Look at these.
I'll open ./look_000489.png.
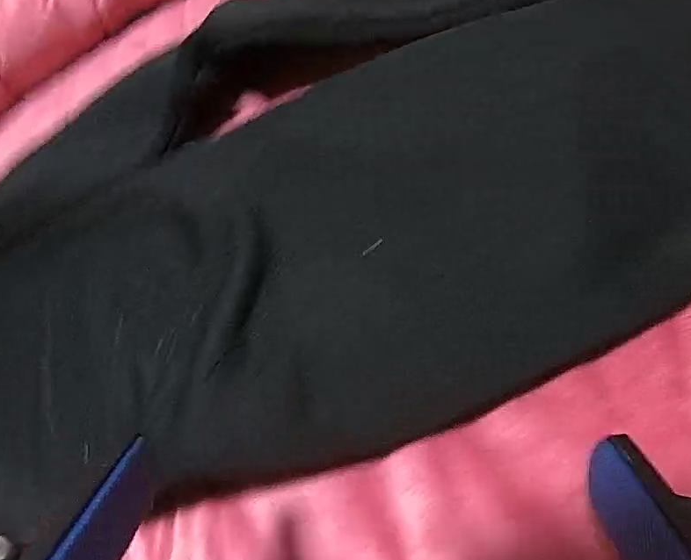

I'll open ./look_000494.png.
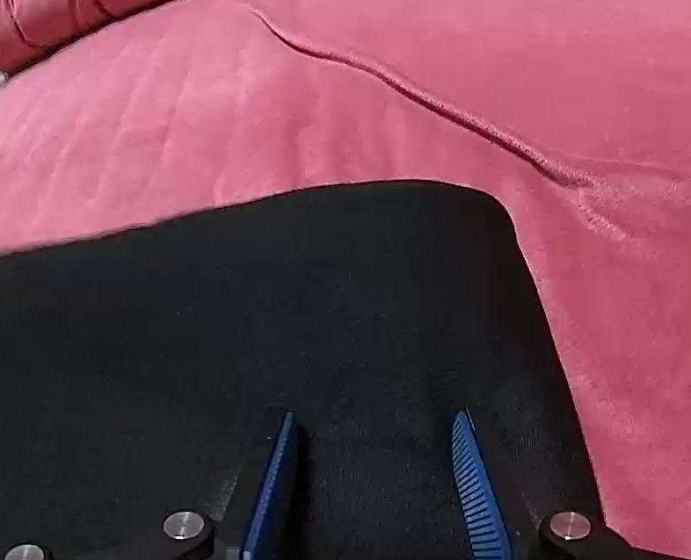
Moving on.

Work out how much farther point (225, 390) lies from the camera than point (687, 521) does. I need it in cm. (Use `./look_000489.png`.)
Compared with point (687, 521), point (225, 390) is farther from the lens by 12.2 cm.

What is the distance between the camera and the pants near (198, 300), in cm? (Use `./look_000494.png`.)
The pants near (198, 300) appears at a camera distance of 16.0 cm.

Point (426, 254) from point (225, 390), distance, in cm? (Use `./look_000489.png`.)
The vector from point (426, 254) to point (225, 390) has a length of 8.9 cm.

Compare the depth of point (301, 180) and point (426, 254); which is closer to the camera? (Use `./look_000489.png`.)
Looking at point (301, 180) and point (426, 254), what sits nearer the lens is point (426, 254).

